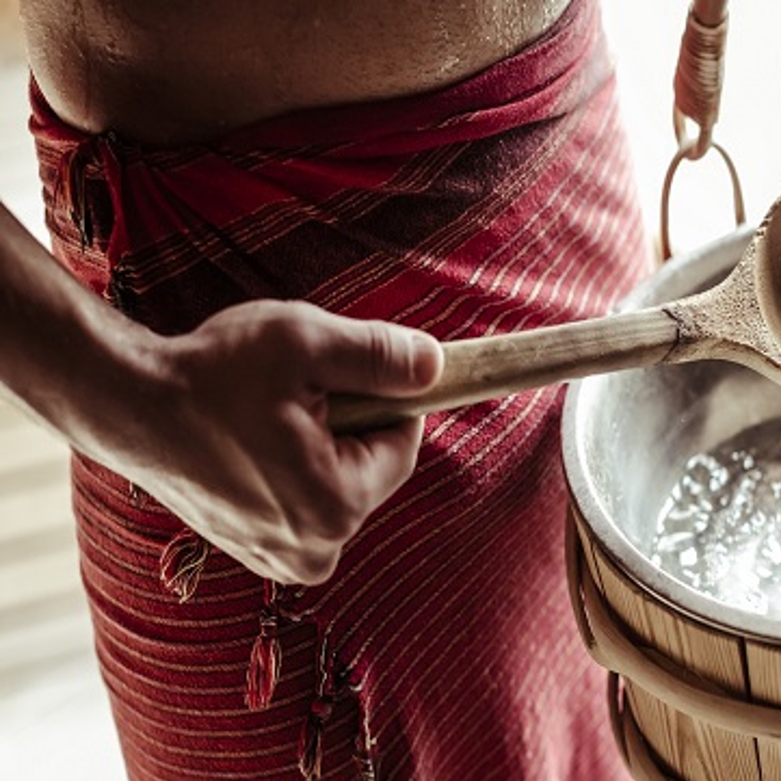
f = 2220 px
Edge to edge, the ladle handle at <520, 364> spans 24 mm.
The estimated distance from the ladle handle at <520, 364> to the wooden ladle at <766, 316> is 155 mm.
